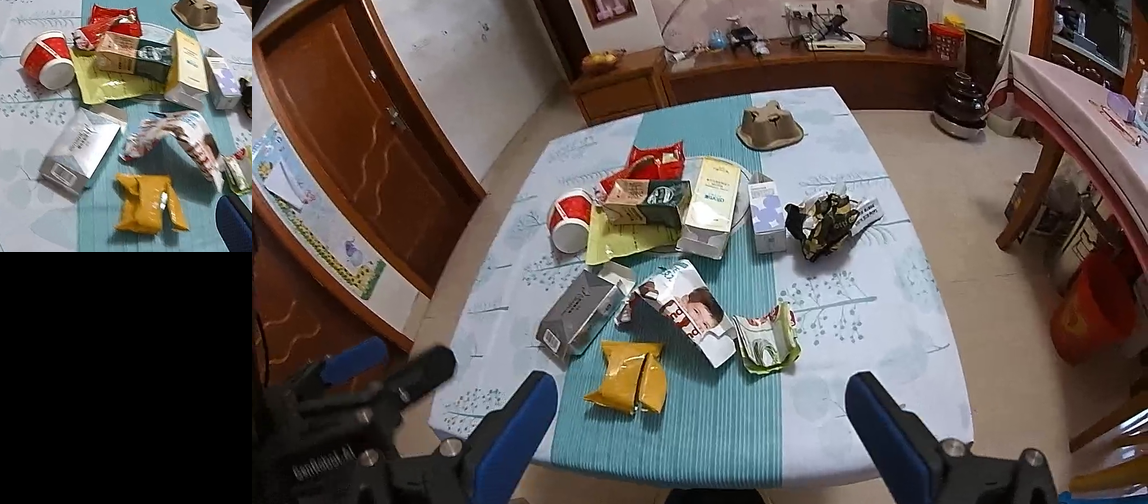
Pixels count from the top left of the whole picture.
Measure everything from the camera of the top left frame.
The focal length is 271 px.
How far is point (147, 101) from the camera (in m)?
0.392
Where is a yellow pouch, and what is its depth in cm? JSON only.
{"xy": [149, 208], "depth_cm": 27.9}
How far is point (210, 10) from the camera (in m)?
0.494
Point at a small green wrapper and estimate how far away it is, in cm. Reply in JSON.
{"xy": [243, 172], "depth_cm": 32.5}
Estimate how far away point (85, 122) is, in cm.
34.1
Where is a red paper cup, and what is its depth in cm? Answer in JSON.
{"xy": [47, 61], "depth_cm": 36.2}
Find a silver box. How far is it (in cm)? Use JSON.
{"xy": [78, 150], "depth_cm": 31.7}
